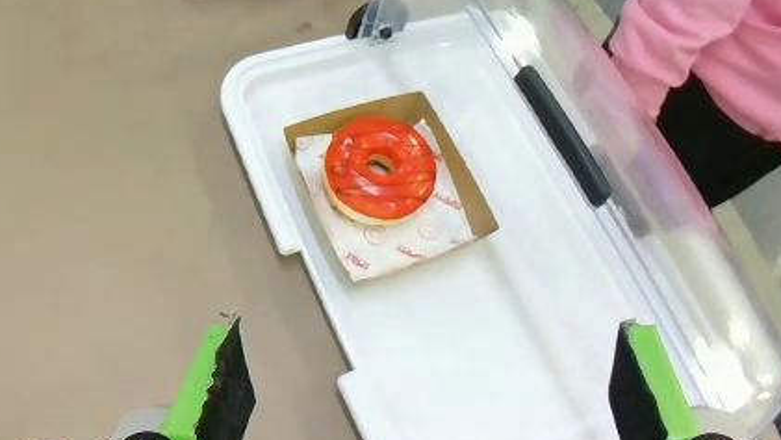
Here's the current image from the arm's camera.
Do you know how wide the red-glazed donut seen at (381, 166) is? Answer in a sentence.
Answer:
To fit around the red-glazed donut seen at (381, 166), the fingers should spread 86 millimeters.
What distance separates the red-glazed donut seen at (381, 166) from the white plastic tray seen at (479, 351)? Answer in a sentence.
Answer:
As the crow flies, the red-glazed donut seen at (381, 166) to the white plastic tray seen at (479, 351) is 164 millimeters.
